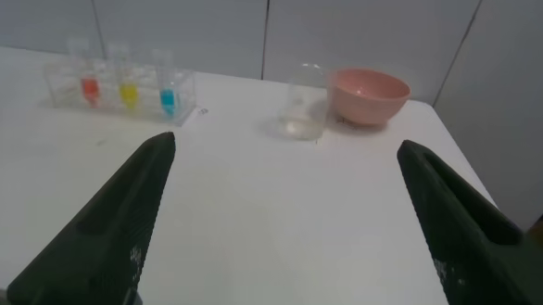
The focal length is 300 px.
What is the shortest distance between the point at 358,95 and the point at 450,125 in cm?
34.5

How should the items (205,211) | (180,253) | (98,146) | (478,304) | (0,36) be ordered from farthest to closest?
(0,36), (98,146), (205,211), (180,253), (478,304)

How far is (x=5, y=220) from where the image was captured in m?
0.33

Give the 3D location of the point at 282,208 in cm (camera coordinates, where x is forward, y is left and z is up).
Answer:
(38.3, -1.3, -7.1)

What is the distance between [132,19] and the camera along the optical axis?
0.67 metres

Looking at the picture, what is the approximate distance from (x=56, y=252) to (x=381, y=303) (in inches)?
11.85

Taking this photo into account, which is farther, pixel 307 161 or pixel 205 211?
pixel 307 161

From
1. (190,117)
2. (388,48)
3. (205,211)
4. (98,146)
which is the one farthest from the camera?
(388,48)

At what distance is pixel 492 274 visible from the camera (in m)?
0.07

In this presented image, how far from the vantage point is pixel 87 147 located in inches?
17.47

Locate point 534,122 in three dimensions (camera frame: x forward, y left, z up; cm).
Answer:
(66.8, -56.9, 6.4)

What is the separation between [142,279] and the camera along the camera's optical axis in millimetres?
287

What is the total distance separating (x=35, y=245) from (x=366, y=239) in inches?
14.35

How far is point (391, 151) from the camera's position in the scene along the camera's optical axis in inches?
20.04

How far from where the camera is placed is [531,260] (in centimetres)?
7.2

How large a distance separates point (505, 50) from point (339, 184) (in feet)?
1.56

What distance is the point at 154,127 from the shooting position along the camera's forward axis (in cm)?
50.5

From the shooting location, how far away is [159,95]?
0.52 m

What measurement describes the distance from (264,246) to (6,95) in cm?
58.0

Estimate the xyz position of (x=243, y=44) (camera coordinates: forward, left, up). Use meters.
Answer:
(0.676, 0.064, 0.242)

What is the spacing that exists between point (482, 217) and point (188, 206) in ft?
1.09

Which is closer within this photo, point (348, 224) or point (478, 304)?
point (478, 304)
